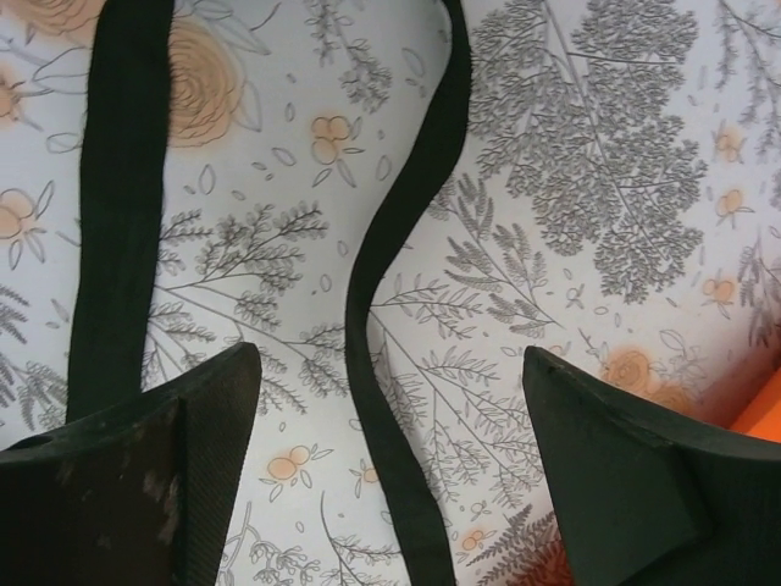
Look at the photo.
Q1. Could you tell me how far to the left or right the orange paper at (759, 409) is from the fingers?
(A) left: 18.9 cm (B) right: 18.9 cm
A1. B

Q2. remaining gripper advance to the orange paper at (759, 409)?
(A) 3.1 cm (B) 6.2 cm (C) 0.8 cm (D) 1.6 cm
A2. A

